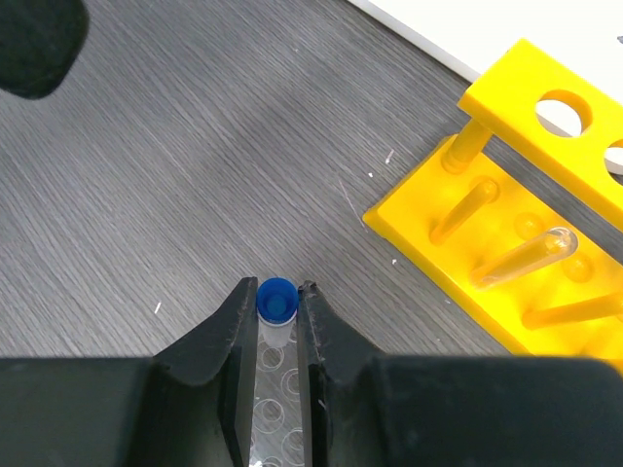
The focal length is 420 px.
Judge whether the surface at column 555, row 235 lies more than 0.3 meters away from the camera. No
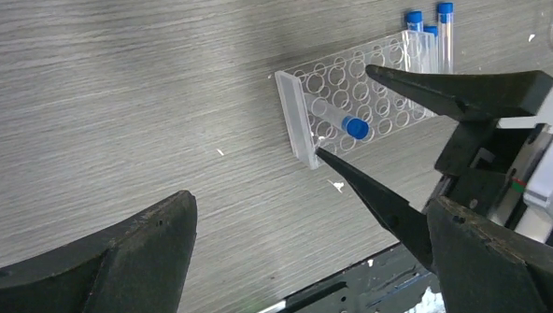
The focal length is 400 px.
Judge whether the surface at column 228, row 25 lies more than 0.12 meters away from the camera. Yes
